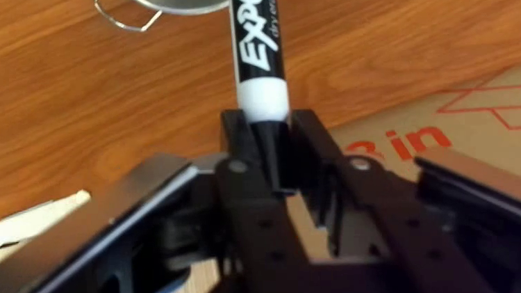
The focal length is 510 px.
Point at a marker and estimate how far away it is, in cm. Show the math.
Position in the image: (262, 91)
Opposite edges: (232, 39), (280, 34)
Apparent size = sqrt((280 - 232)^2 + (39 - 34)^2) = 48 px
Physical size ≈ 1.6 cm
Depth = focal length * physical size / apparent size = 510 * 1.6 / 48 = 17.0 cm
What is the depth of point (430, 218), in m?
0.098
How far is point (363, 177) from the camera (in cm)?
12.1
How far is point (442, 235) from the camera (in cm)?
9.3
